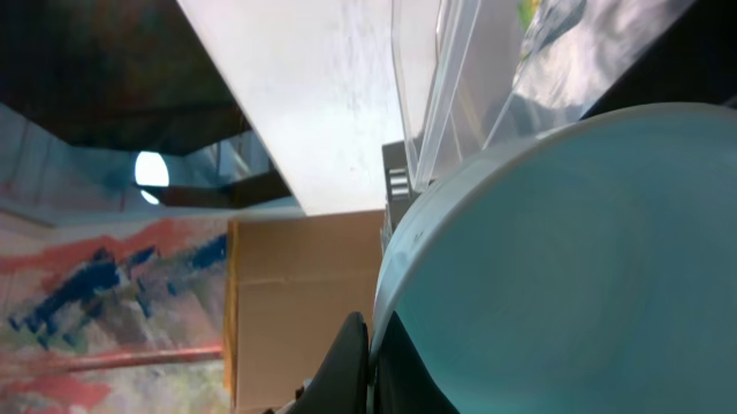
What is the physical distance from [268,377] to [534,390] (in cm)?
117.5

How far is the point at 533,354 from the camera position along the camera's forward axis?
0.481 feet

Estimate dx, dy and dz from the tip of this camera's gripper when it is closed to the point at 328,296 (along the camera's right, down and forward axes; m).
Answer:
(-0.117, 0.258, 1.108)

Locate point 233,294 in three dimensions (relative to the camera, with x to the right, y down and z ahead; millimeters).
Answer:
(-441, 300, 1247)

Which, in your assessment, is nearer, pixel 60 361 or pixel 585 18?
pixel 585 18

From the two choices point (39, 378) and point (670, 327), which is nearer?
point (670, 327)

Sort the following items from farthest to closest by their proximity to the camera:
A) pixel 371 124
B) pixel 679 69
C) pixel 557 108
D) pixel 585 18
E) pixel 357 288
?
pixel 357 288
pixel 371 124
pixel 557 108
pixel 585 18
pixel 679 69

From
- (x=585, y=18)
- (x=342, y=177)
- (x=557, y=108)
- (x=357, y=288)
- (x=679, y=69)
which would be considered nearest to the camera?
(x=679, y=69)

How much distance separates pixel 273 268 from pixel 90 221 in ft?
2.36

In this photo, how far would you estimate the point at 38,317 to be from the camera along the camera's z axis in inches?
49.72

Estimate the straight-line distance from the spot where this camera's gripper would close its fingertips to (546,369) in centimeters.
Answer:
9.5

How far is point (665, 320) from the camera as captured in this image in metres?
0.13

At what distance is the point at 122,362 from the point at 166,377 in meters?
0.16

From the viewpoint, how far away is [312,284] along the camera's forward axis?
1220 mm

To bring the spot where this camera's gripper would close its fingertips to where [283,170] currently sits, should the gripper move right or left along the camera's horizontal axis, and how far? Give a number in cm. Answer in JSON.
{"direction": "left", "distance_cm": 20.9}

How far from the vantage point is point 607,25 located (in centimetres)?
14.2

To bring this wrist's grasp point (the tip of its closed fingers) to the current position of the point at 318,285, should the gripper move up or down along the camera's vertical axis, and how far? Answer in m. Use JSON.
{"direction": "down", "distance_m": 0.227}

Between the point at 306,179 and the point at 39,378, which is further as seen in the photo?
the point at 39,378

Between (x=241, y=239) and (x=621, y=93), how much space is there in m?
1.28

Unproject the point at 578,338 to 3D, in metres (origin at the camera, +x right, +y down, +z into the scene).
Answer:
(0.083, 0.052, 0.144)

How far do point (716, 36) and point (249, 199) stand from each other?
1.31 meters

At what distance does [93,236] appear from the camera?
1339 millimetres

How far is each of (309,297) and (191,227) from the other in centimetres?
50.5

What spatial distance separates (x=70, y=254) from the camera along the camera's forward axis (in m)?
1.32

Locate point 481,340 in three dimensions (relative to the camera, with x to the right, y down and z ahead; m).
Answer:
(0.045, 0.053, 0.144)

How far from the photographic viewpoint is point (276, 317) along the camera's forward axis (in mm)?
1208

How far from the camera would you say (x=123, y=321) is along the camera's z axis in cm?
126.2
